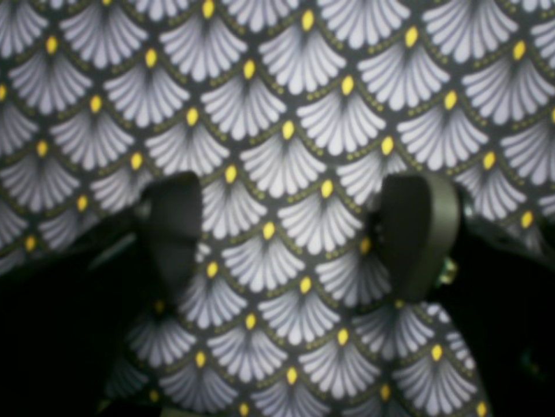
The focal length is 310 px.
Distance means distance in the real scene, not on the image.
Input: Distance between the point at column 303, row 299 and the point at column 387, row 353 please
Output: Approximately 0.041 m
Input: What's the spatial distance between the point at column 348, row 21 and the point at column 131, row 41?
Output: Approximately 0.082 m
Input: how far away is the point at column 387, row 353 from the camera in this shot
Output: Approximately 0.125 m
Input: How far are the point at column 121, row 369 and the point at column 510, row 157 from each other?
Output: Approximately 0.178 m
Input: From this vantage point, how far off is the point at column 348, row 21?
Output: Approximately 0.113 m
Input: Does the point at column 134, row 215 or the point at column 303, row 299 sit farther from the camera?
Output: The point at column 303, row 299
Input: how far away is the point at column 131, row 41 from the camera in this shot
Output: Approximately 0.122 m
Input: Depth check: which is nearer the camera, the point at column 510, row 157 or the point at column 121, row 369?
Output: The point at column 510, row 157
